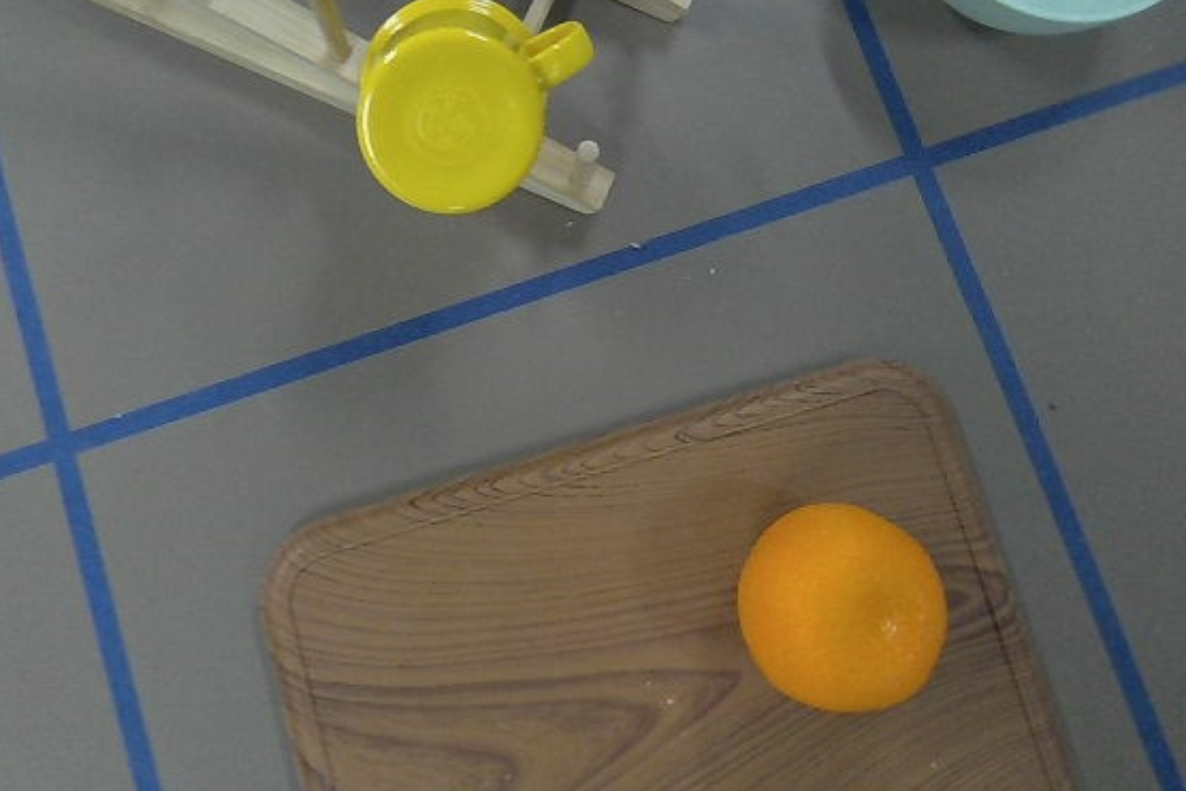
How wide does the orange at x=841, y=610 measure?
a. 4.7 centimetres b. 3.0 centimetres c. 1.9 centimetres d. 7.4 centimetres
d. 7.4 centimetres
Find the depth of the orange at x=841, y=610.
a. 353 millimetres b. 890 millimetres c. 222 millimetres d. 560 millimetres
a. 353 millimetres
